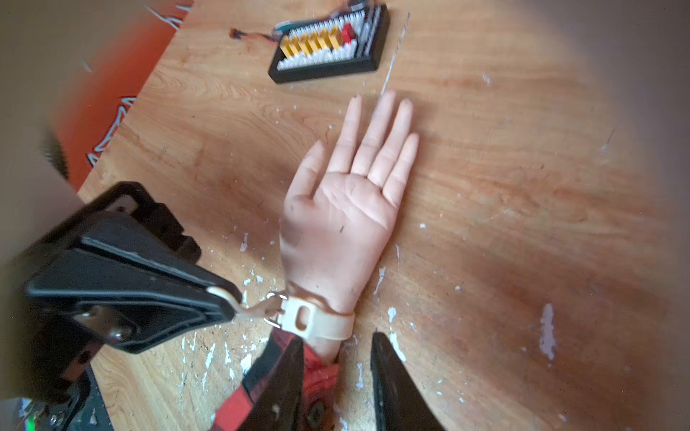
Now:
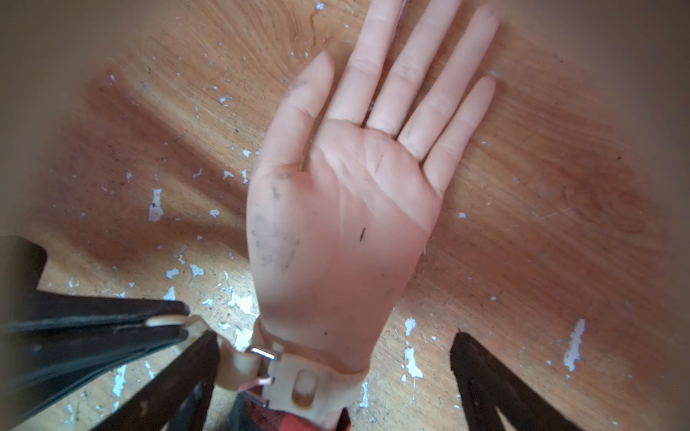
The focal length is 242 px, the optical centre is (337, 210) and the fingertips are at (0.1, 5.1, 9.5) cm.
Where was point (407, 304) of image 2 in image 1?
[388, 295]
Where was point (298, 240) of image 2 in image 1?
[302, 231]
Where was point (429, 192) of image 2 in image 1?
[385, 203]
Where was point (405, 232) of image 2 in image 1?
[368, 226]
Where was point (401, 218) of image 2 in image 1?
[366, 219]
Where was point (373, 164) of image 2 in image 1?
[349, 191]
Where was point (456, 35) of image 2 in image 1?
[394, 117]
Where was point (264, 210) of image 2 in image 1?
[286, 217]
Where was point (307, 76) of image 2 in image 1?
[310, 152]
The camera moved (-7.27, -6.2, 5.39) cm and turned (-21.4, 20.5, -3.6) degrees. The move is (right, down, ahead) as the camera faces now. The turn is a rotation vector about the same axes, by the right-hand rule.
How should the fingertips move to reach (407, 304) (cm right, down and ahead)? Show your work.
In image 1: (388, 295)
Lens distortion: small
Without the rotation = (388, 295) rotated by (21.4, -20.5, 3.6) degrees = (297, 200)
Disparity in x = 297 - 407 = -110 px
Pixels from centre = 297 - 337 = -40 px
Depth = (focal length * move right - pixels from centre * move ahead) / disparity = (242 * (-7.27) - (-40) * 5.39) / (-110) = (-1759.34 - (-215.6)) / (-110) = -1543.74 / (-110) = 14.0 cm
Right of the camera ~ 4.1 cm
Down from the camera ~ 5.1 cm
Offset = (right, down, depth) - fingertips = (4.1, 5.1, 14.0) - (0.1, 5.1, 9.5) = (4.0, 0.0, 4.5) cm
Between the fingers? no
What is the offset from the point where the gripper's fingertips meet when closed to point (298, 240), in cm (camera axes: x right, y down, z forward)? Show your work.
In image 1: (302, 231)
Lens distortion: small
Without the rotation = (302, 231) rotated by (21.4, -20.5, 3.6) degrees = (201, 128)
Disparity in y = 128 - 240 = -112 px
Pixels from centre = 128 - 210 = -82 px
Depth = (focal length * move down - pixels from centre * move ahead) / disparity = (242 * (-6.2) - (-82) * 5.39) / (-112) = (-1500.4 - (-441.98)) / (-112) = -1058.42 / (-112) = 9.5 cm
Right of the camera = (x - centre x) * depth / focal length = (298 - 337) * 9.5 / 242 = -1.5 cm
Down from the camera = (y - centre y) * depth / focal length = (240 - 210) * 9.5 / 242 = 1.2 cm
Offset = (right, down, depth) - fingertips = (-1.5, 1.2, 9.5) - (0.1, 5.1, 9.5) = (-1.6, -3.9, 0.0) cm
Between the fingers? no
